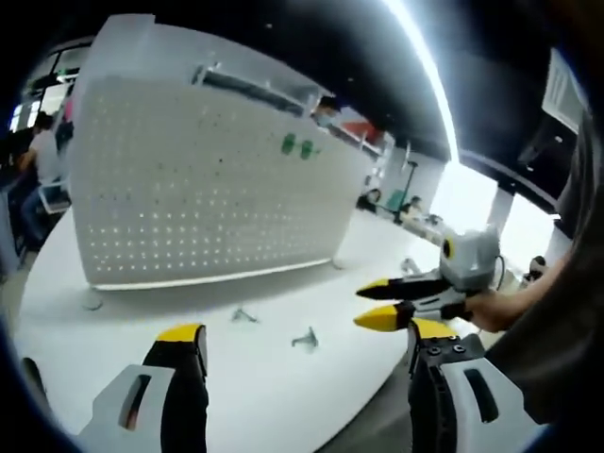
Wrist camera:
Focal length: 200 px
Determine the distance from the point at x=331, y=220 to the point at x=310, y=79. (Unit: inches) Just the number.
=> 131.6
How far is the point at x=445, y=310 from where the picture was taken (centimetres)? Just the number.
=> 16.6
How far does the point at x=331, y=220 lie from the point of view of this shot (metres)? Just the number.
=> 0.583
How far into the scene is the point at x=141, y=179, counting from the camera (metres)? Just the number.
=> 0.225
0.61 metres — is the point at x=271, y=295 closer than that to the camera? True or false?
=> True
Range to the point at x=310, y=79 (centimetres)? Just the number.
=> 273.3
